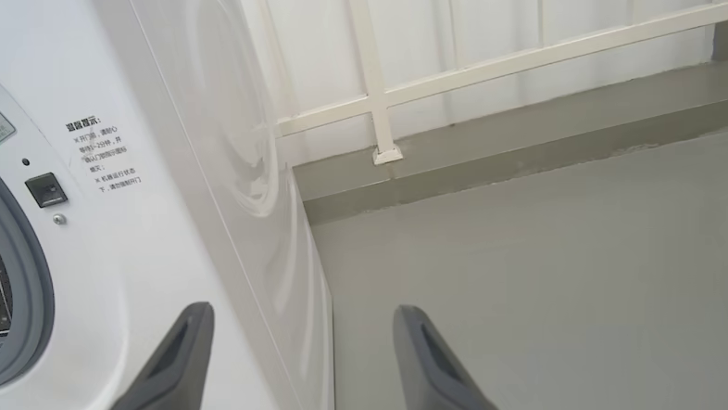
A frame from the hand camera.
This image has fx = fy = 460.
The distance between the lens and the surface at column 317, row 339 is 0.59 meters.
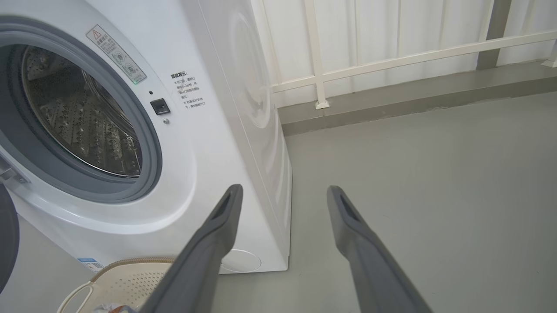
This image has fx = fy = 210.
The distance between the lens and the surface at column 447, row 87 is 0.94 meters.
